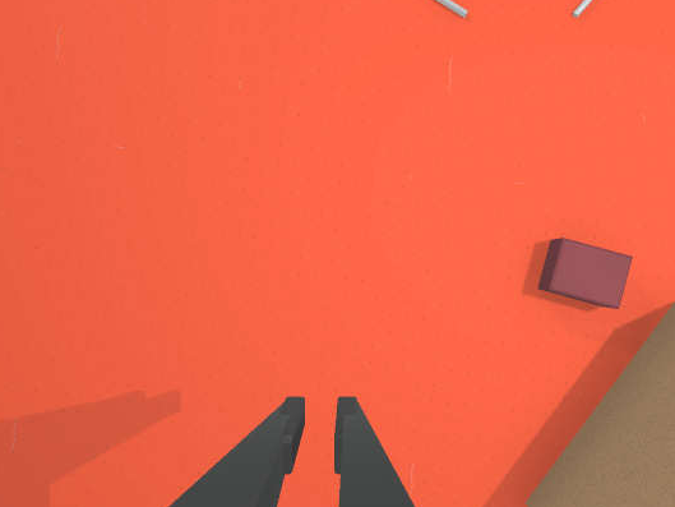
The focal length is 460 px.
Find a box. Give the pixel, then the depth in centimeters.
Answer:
(666, 452), 21.7 centimeters

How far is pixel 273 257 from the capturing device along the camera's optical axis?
304 mm

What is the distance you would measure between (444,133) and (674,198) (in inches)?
5.95

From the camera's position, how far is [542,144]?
296 mm

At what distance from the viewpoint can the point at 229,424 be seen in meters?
0.302

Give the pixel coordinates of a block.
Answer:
(585, 272)

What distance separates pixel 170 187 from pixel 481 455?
0.872 feet

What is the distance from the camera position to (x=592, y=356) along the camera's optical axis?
0.948 ft

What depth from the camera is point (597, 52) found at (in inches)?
11.65

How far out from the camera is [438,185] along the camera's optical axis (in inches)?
11.78

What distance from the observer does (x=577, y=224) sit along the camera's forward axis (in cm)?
29.3

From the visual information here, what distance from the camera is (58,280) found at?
313mm

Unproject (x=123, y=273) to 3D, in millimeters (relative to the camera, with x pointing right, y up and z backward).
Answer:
(-141, -14, -310)

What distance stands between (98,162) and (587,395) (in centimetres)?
35.1

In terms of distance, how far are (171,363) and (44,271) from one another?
10.5 cm

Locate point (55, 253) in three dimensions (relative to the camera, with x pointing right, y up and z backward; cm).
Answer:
(-18.7, 0.0, -31.4)
